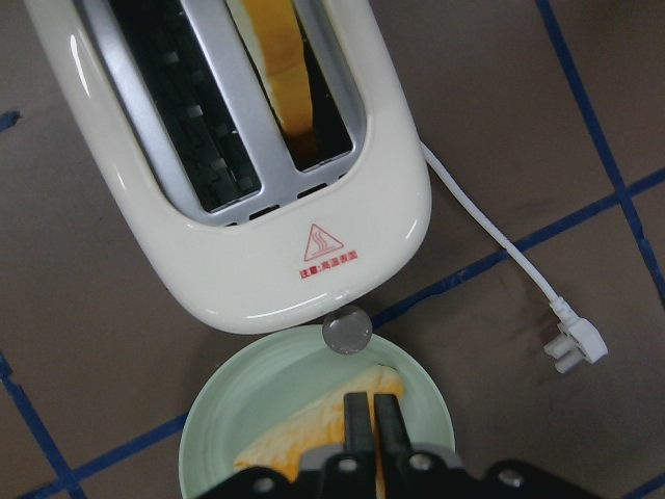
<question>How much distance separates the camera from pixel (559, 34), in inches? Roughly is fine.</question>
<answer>Looks like 14 in.</answer>
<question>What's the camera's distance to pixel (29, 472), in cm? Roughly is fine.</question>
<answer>Around 35 cm.</answer>
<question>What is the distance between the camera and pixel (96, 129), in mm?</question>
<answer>Looks like 189 mm.</answer>
